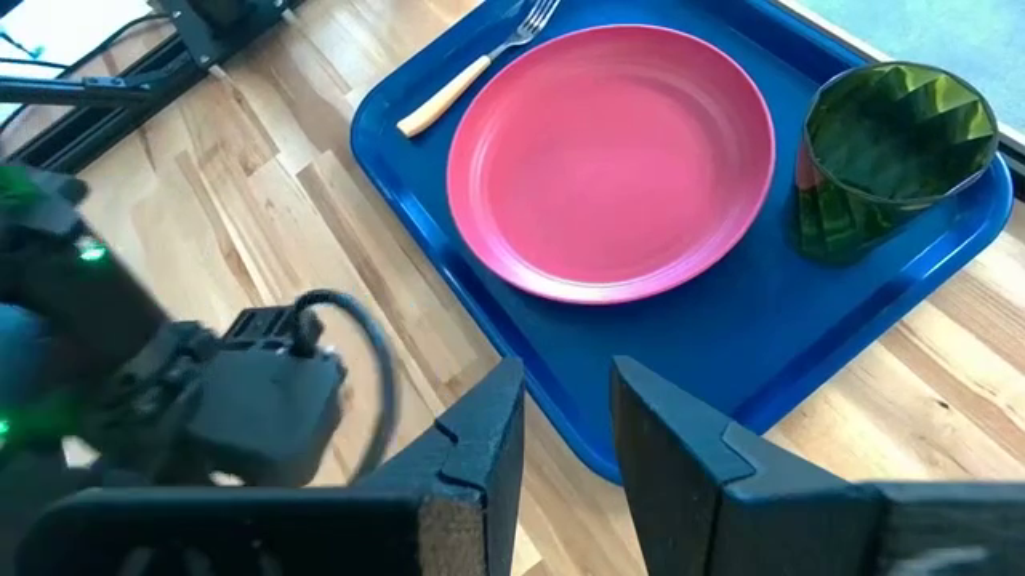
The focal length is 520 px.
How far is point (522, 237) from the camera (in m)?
0.423
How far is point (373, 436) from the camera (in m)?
0.408
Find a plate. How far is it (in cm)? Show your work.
Pixel: (614, 152)
Edge pixels: (449, 164), (772, 164)
Apparent size = 772 − 449 = 323 px
Actual size ≈ 25.0 cm
Depth = focal length × actual size / apparent size = 520 × 25.0 / 323 = 40.2 cm
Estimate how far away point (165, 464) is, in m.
0.215
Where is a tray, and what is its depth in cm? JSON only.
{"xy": [756, 330], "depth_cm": 36.6}
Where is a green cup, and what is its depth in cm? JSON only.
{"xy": [899, 144], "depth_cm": 32.2}
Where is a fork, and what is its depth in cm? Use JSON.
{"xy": [433, 109], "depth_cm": 49.3}
